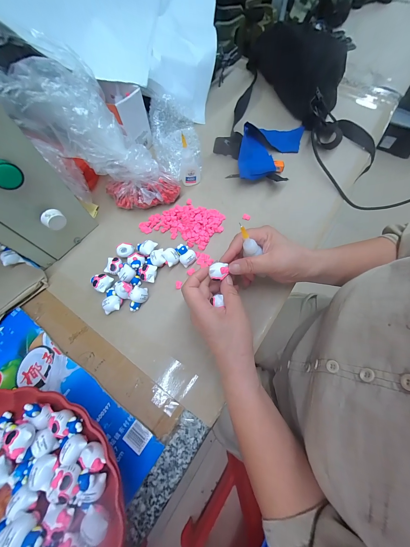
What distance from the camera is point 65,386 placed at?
0.849 ft

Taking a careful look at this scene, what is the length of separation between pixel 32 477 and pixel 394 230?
53.5cm

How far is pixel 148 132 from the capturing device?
411 millimetres

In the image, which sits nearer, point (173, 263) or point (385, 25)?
point (173, 263)

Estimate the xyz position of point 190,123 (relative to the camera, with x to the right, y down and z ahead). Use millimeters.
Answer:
(-31, -316, 436)

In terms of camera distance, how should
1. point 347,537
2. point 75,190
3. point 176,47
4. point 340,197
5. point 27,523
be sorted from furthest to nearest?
point 176,47, point 340,197, point 75,190, point 27,523, point 347,537

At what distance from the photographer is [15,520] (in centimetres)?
18.7

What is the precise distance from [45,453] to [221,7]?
937mm

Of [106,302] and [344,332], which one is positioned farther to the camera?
[106,302]

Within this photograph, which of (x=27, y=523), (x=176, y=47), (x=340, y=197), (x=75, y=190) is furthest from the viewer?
(x=176, y=47)

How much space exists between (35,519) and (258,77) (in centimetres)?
84.3

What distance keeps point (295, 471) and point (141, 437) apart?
16.5cm

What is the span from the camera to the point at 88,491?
19.6cm

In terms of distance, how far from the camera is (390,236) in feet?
1.033

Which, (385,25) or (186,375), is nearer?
(186,375)

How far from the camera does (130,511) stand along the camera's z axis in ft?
0.722

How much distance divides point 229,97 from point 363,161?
1.116ft

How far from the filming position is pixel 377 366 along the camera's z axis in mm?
183

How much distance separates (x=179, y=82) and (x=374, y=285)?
19.45 inches

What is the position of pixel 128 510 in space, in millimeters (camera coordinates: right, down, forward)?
(-81, 252, 220)

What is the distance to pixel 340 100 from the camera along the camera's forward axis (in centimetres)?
47.9

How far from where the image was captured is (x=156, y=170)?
33.6 cm

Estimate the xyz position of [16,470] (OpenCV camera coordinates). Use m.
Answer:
(-0.192, 0.201, 0.211)
